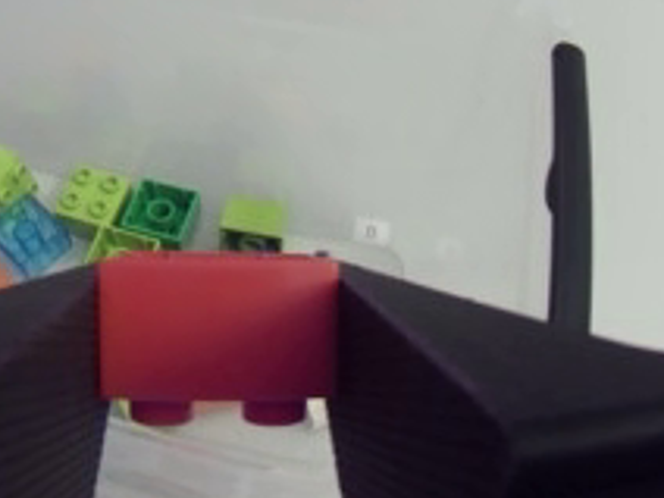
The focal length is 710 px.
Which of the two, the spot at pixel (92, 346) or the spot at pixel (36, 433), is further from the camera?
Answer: spot at pixel (92, 346)
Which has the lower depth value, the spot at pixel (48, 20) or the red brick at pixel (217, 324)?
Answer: red brick at pixel (217, 324)
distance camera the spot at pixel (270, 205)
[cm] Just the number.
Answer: 34.4
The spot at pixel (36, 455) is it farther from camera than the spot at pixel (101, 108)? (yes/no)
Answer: No.
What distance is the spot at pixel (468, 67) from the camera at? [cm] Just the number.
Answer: 26.2
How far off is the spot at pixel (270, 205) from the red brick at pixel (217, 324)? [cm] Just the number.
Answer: 25.5
